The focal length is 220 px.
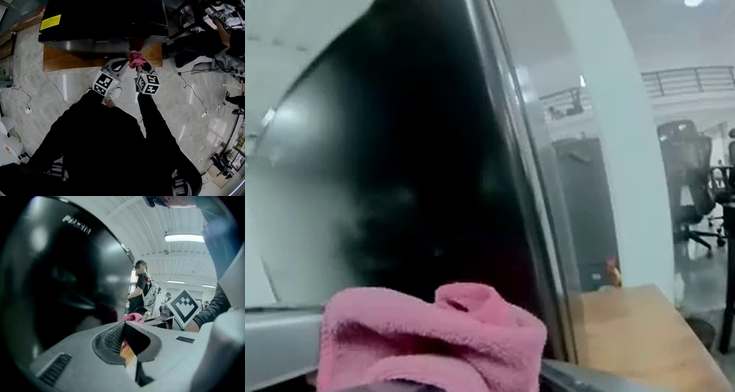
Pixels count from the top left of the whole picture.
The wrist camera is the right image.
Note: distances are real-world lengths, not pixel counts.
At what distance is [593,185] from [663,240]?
1.893 feet

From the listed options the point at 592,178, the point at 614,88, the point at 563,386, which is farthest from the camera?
the point at 592,178

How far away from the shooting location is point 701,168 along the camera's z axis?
1.394 meters

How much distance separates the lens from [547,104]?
6.407 metres

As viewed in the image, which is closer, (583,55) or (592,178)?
(583,55)

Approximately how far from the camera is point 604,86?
83.6cm

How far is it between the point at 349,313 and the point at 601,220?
139.7 cm

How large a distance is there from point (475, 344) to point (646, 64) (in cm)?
767.6

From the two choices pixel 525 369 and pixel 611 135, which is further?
pixel 611 135

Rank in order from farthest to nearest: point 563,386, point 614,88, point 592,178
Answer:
point 592,178 > point 614,88 > point 563,386

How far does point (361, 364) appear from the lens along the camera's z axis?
73mm

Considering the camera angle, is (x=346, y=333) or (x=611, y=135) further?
(x=611, y=135)

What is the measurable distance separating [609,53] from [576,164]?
649mm

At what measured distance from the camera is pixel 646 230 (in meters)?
0.793

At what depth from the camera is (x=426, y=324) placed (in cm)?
7.2

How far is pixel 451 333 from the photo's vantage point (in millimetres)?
69

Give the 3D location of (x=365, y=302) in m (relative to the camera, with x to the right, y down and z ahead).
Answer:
(-0.052, 0.041, 0.079)

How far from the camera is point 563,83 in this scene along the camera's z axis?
5.927 metres

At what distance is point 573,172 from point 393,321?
1.385 meters

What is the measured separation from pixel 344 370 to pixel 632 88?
108.3 cm

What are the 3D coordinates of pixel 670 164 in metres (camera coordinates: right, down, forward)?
(1.402, -0.315, 1.498)

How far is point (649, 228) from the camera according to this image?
0.788 m

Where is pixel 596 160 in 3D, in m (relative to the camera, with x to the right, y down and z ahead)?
(0.622, -0.229, 1.269)
